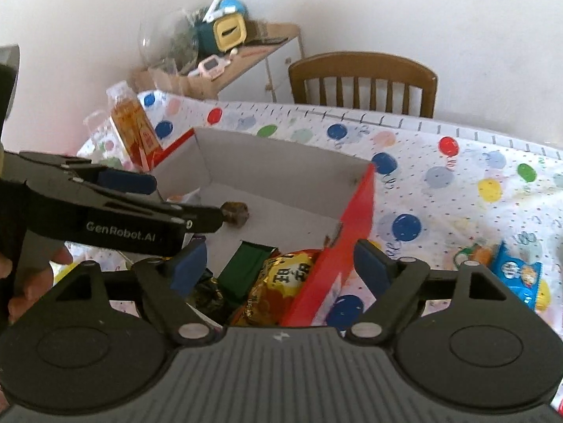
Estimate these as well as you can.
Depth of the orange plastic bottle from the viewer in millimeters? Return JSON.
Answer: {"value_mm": 478}
